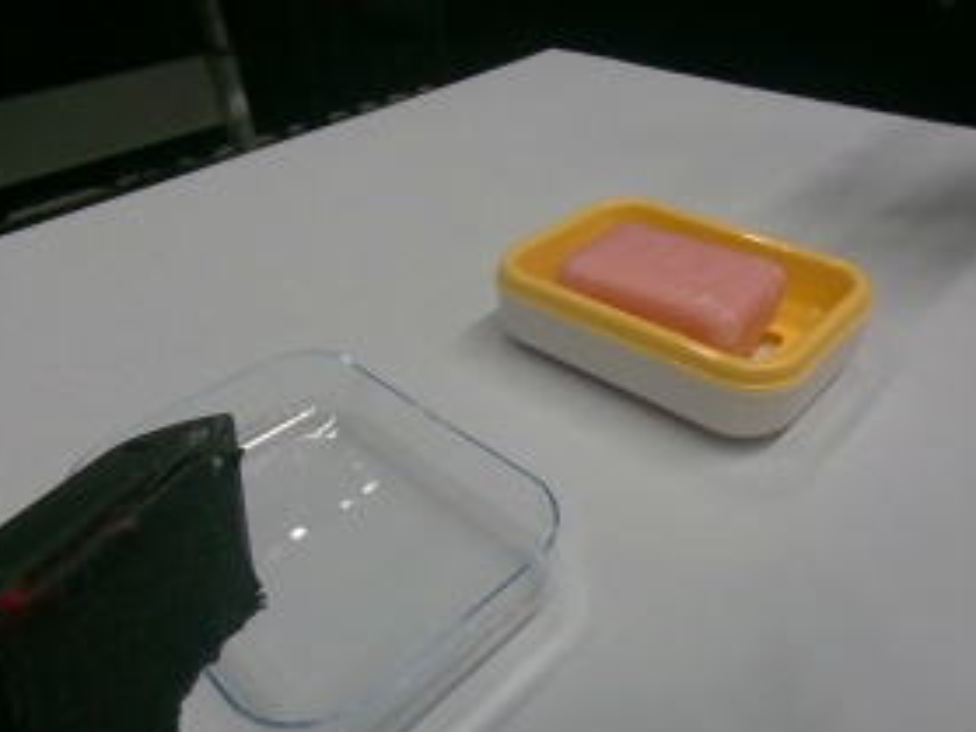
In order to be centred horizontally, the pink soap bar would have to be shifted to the left.
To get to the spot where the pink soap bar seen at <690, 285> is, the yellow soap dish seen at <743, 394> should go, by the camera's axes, 1.2 cm to the left, 4.0 cm up and 2.5 cm forward.
